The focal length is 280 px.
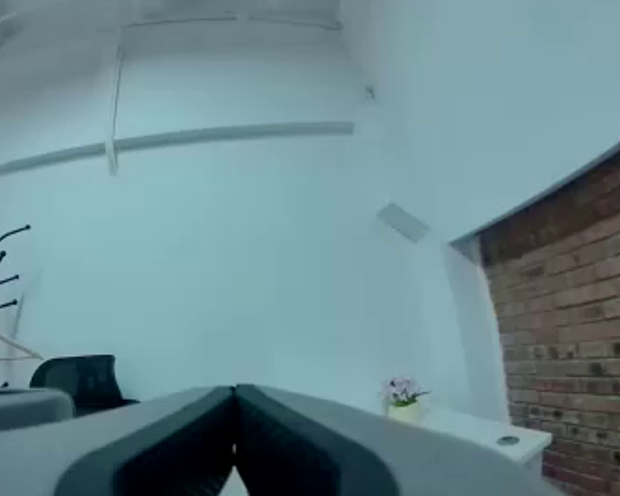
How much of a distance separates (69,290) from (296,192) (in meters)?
1.185

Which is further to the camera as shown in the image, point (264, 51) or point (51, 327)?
point (264, 51)

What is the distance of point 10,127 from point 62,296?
4.029ft

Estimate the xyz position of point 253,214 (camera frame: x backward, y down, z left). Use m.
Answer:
(-1.290, -0.157, 0.260)

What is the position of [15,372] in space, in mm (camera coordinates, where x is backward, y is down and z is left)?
(-742, 583, 1244)

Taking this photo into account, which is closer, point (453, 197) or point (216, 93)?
point (453, 197)

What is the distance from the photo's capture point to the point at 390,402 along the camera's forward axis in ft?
3.485

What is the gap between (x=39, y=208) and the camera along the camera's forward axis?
1.004 metres

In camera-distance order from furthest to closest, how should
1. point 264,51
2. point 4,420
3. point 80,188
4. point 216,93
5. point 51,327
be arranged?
point 264,51
point 216,93
point 80,188
point 51,327
point 4,420

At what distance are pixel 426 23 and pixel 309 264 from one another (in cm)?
125.8

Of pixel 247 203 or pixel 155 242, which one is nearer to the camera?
pixel 155 242

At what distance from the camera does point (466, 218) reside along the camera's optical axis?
1.177 meters

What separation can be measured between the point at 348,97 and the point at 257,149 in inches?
26.30

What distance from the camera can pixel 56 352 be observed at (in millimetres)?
855

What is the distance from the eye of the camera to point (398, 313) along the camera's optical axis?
131.1 cm

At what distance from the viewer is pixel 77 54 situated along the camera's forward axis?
1.285 m

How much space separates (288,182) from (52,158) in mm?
1327

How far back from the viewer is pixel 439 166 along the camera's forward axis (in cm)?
128.0

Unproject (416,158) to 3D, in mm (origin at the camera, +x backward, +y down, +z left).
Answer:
(-1412, -442, -552)

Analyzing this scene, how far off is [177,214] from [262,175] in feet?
1.538

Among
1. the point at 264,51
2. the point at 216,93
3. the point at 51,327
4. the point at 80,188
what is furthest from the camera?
the point at 264,51

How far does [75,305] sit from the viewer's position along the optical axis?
3.084ft

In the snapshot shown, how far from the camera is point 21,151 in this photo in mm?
997
